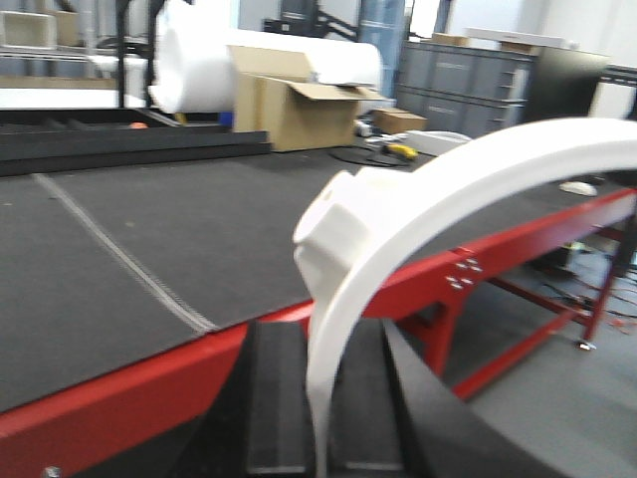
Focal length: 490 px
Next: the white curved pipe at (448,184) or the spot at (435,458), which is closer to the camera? The spot at (435,458)
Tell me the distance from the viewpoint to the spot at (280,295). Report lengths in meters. 0.833 meters
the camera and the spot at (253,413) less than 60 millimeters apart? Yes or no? No
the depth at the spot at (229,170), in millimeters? 1509 millimeters
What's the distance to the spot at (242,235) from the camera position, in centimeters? 105.3 centimeters
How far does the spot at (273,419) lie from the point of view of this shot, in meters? 0.088 meters
